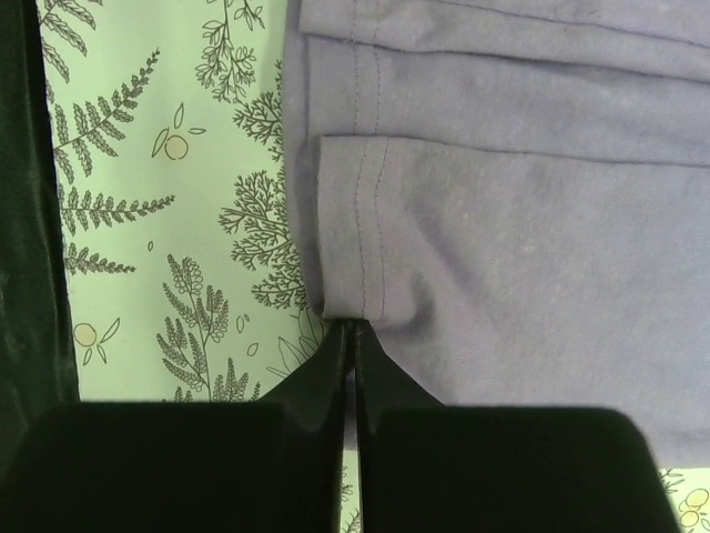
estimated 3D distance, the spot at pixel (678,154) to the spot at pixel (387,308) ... 10.9 cm
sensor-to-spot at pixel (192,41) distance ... 13.0 cm
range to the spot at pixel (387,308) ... 15.1 cm
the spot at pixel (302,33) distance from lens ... 13.0 cm
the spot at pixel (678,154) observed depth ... 14.3 cm
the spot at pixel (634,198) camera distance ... 14.5 cm
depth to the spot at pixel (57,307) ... 14.8 cm
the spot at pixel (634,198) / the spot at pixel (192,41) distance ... 15.0 cm
